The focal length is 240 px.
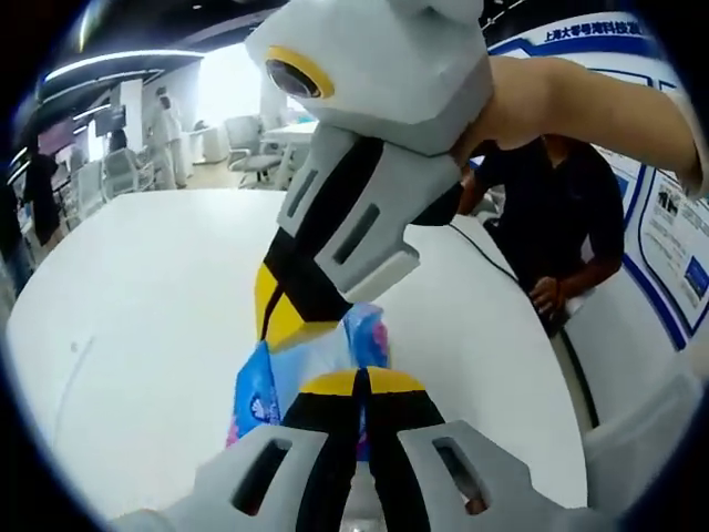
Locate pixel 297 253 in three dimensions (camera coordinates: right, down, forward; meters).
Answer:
(-0.031, -0.005, 0.107)

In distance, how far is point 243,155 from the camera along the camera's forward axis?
192.3 cm

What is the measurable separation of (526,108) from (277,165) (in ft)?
8.030

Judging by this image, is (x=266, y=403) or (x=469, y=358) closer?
(x=266, y=403)

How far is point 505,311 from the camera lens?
25.4 cm

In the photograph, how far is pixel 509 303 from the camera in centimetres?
26.8

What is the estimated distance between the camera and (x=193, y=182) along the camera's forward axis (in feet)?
8.828

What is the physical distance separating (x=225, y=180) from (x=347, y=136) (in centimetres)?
343.8

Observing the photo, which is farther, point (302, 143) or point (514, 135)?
point (302, 143)

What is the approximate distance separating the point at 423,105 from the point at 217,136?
179.16 inches

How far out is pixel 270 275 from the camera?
113 mm

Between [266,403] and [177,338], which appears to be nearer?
[266,403]

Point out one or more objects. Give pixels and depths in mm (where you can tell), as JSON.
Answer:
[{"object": "white bench", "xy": [144, 299]}, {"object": "blue-and-pink soft packet", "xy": [261, 390], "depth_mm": 105}]

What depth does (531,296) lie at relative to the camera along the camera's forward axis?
21.51 inches

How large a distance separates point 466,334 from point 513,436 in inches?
4.81

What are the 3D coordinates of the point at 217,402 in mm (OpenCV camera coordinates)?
(-115, 110, 134)

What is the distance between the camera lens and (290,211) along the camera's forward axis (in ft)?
0.375

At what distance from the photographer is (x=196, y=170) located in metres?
3.185
